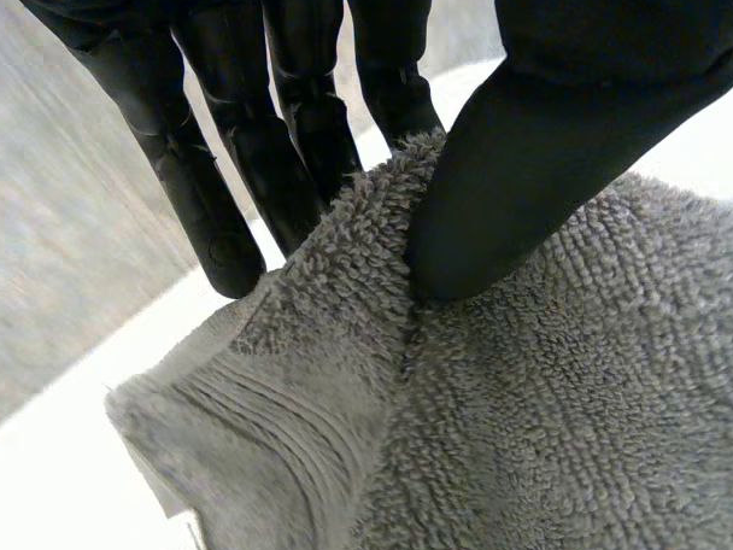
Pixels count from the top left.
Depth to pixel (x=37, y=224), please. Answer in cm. About 58.0 cm
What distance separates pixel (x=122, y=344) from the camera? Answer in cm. About 61.8 cm
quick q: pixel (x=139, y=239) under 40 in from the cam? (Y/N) Y
